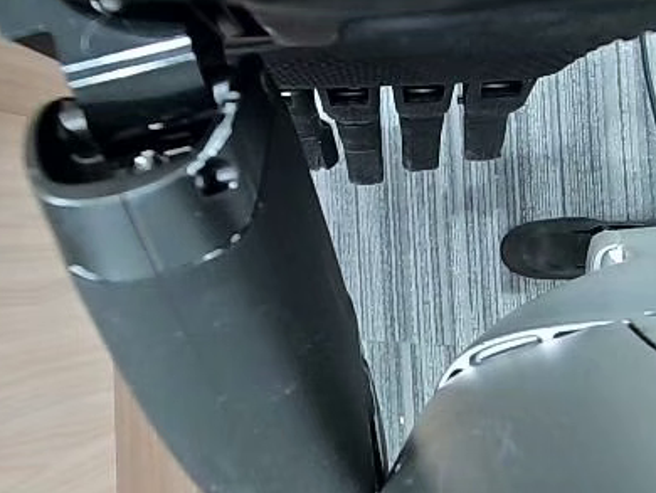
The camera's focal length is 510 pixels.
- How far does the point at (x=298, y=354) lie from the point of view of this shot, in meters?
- 0.08m
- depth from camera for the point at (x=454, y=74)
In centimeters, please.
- 7cm
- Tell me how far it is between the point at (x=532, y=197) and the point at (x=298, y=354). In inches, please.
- 22in
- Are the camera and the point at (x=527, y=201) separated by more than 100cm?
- nope
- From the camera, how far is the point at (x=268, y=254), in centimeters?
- 7cm
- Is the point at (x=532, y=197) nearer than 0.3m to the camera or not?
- nope
